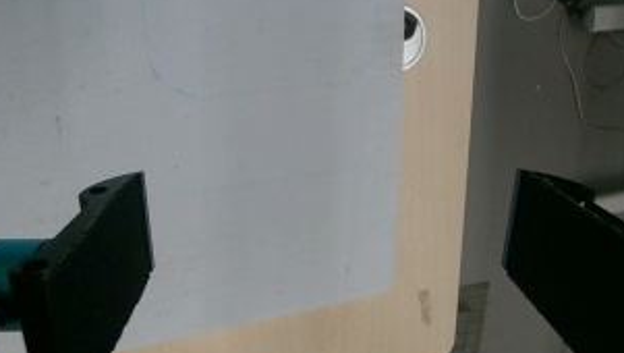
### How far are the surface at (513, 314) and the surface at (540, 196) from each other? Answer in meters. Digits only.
1.496

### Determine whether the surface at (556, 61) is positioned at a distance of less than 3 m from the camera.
Yes.

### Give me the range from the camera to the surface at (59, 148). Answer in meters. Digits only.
0.285

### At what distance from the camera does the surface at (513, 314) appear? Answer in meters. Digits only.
1.419

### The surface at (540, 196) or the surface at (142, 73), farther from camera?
surface at (142, 73)

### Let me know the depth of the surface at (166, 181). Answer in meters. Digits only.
0.318

